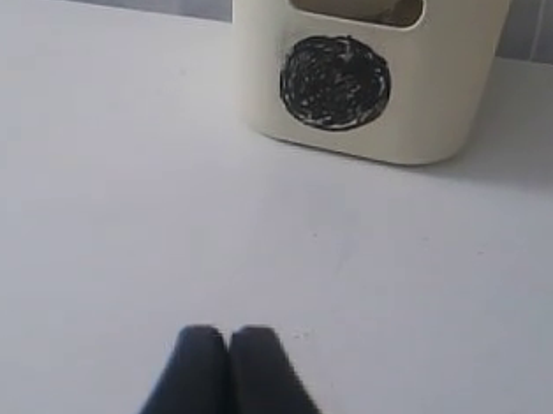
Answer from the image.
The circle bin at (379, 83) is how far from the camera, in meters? 0.502 meters.
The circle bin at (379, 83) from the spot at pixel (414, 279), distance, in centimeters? 12.2 centimeters.
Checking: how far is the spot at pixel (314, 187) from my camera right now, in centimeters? 51.3 centimeters.
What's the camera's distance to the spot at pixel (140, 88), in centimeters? 60.5 centimeters.
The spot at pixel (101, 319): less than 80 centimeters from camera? Yep.
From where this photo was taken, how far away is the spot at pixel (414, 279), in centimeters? 44.5 centimeters.
